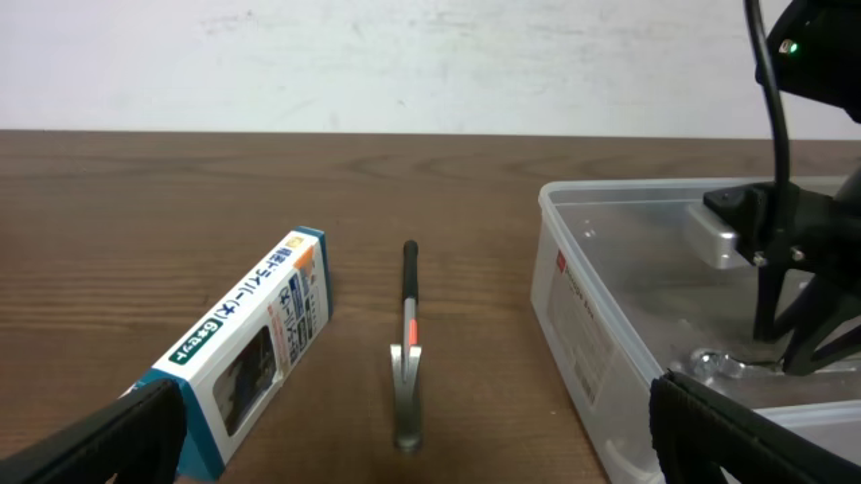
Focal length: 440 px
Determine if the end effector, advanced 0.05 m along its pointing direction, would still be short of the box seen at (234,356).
yes
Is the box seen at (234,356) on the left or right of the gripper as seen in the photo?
left
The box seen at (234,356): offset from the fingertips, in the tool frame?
0.099 m left; 0.075 m down; 0.100 m forward
